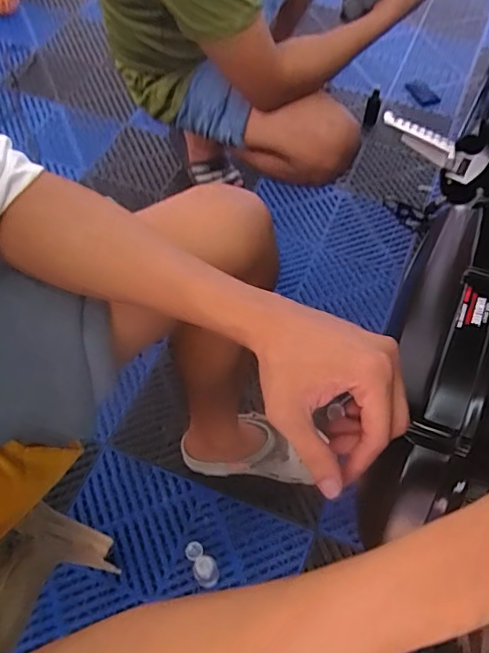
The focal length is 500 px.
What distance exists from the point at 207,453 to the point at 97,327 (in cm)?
44.3

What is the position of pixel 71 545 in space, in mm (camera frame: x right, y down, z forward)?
(-235, 299, 655)

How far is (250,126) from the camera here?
2.971 ft

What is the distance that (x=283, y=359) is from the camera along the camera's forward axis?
12.45 inches

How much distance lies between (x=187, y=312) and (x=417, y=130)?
46.3 cm

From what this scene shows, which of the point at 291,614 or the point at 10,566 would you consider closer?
the point at 291,614

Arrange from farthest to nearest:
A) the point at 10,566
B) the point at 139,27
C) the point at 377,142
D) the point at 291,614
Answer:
the point at 377,142, the point at 139,27, the point at 10,566, the point at 291,614

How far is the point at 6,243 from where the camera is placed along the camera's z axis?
15.73 inches

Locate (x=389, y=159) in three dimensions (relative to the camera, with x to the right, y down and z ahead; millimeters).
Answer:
(373, -420, 1322)

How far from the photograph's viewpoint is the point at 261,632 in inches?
9.54

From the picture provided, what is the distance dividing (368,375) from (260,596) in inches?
5.51

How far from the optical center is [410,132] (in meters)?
0.671

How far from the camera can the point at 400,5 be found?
2.909 ft

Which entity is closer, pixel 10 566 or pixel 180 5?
pixel 10 566

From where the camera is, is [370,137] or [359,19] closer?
[359,19]

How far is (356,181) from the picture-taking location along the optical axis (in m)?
1.299

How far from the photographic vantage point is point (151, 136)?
4.336 ft

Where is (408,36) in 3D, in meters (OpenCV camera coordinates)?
(0.496, -0.858, 1.594)

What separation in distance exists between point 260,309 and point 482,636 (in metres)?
0.517

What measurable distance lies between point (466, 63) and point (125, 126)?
38.14 inches

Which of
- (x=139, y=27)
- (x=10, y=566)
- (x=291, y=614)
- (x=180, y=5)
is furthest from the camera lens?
(x=139, y=27)

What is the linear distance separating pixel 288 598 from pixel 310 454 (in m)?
0.087

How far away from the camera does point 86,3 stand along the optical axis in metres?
1.612
